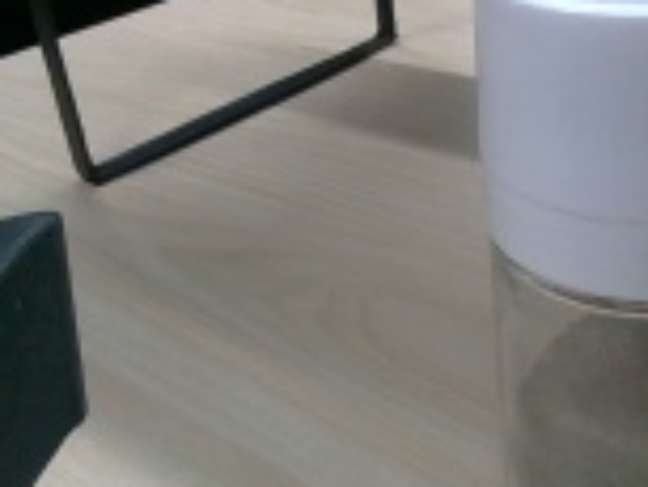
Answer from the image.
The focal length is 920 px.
### I want the one farther from the camera, the spot at pixel 154,243 or the spot at pixel 434,434.
The spot at pixel 154,243.

### I want the one farther from the camera, the spot at pixel 116,429 or the spot at pixel 311,40.
The spot at pixel 311,40.

### I want the one farther from the camera, the spot at pixel 489,463 or the spot at pixel 421,281.
The spot at pixel 421,281.

### Please tell me the depth of the spot at pixel 556,285 as seen from the camera. (in millimeters)
151 millimetres.

### What distance separates the spot at pixel 556,285 from the spot at pixel 489,463 (millimeters)?
92 millimetres.

